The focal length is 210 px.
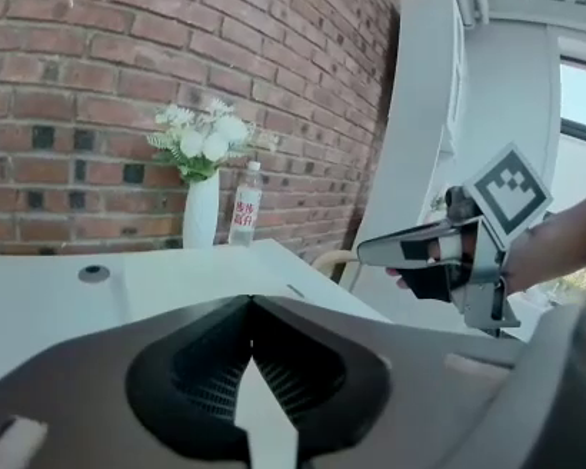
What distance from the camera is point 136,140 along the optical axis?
0.32m

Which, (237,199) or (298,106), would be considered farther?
(298,106)

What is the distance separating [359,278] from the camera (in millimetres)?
1156

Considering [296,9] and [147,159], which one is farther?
[296,9]

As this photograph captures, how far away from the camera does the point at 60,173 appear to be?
243 millimetres

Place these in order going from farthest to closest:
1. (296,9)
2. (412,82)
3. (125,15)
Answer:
(412,82), (296,9), (125,15)

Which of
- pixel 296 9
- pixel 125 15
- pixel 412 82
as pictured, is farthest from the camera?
pixel 412 82

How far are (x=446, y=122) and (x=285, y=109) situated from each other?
66.8 cm

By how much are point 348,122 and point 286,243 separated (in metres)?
0.52

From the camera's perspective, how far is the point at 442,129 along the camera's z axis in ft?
2.39

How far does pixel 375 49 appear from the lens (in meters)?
0.72

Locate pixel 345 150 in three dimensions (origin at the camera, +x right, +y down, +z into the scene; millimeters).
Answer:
(217, -329, 824)

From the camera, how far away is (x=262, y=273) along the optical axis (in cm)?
48.9

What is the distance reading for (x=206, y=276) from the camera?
1.364ft

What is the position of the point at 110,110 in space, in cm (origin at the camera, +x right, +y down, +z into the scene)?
(-32.5, -21.5, 26.1)

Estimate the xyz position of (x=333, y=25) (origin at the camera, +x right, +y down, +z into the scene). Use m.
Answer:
(0.168, -0.679, 0.517)

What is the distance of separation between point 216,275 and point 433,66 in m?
1.11

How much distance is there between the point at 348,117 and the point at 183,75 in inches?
24.81

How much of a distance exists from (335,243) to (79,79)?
1086mm

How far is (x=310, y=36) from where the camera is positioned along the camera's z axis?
1.578 feet

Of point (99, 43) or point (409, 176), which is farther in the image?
point (409, 176)

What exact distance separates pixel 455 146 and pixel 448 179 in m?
0.23

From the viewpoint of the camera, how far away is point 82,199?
0.29 meters
